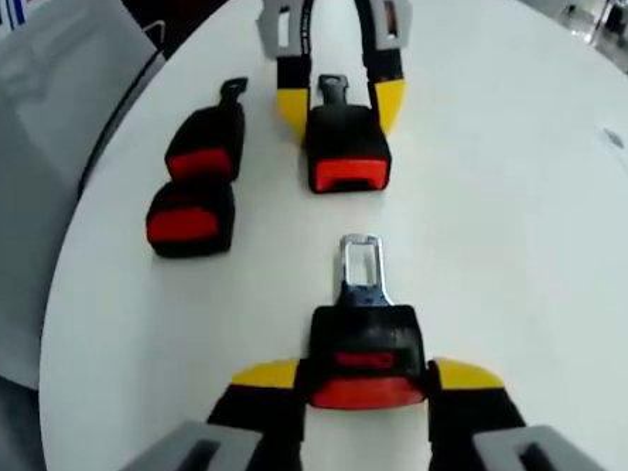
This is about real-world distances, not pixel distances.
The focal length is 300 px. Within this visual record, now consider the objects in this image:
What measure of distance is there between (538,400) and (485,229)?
112 mm

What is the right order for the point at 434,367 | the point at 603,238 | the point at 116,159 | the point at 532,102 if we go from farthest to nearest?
the point at 532,102 → the point at 116,159 → the point at 603,238 → the point at 434,367

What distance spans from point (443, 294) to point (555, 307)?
0.077 metres

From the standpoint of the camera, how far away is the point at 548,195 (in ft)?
0.589

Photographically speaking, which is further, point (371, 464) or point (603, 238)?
point (603, 238)

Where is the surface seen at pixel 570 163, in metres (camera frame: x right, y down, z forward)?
(0.240, -0.069, 0.200)

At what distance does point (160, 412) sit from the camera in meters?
0.121

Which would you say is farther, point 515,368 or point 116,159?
point 116,159

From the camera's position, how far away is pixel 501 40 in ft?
1.255

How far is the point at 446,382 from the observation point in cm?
8.0

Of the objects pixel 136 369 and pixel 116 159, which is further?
pixel 116 159

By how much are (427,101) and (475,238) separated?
15.4cm

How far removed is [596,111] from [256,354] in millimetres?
521

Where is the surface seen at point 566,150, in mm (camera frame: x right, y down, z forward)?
(248, -86, 210)

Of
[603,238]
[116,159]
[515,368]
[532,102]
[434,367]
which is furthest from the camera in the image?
[532,102]

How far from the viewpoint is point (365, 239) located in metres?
0.163

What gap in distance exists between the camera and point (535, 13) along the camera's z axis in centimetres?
68.1

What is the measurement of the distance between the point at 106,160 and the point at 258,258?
0.201 metres

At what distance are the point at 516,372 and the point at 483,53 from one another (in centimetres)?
43.1

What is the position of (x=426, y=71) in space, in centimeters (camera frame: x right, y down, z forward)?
(12.1, -18.6, 28.3)

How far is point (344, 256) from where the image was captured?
0.507 feet

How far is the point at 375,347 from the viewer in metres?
0.112

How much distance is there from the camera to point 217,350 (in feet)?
0.458
